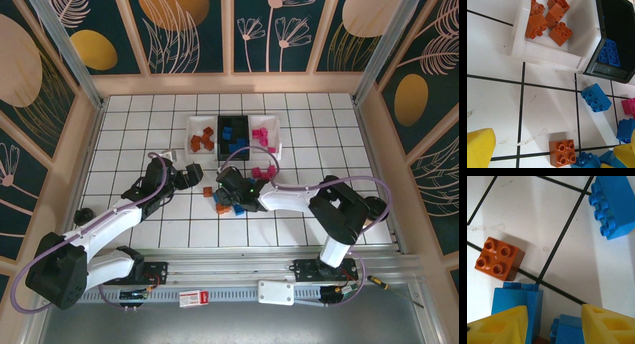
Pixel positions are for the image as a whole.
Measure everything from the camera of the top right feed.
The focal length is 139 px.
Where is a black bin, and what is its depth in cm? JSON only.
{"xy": [618, 42], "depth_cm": 32.2}
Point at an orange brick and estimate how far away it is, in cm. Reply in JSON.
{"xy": [562, 152], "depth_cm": 18.9}
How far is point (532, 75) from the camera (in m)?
0.223
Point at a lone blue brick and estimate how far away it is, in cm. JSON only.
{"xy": [596, 97], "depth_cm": 24.0}
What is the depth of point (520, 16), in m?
0.161
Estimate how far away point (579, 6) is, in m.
0.264
